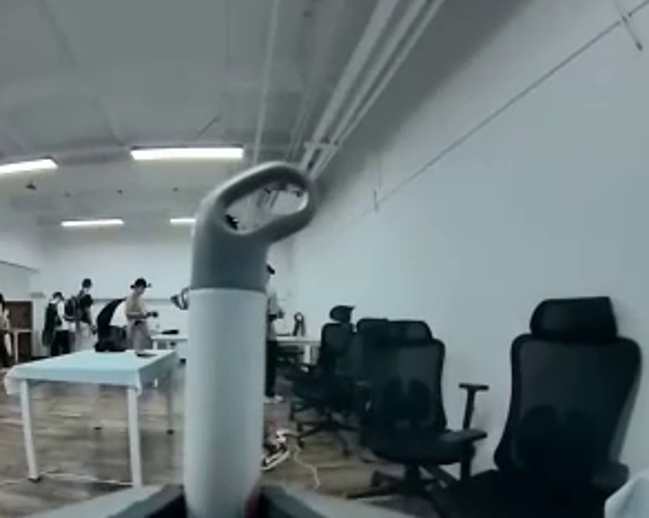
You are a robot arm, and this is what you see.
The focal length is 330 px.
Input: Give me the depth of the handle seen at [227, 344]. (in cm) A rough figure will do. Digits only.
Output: 9
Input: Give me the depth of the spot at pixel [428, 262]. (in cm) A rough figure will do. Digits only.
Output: 251
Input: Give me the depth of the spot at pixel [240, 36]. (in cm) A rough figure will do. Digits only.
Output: 292
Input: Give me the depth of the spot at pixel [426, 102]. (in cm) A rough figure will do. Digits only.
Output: 258
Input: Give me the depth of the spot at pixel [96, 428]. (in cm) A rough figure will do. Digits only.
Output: 227
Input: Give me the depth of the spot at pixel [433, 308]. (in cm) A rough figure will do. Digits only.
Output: 240
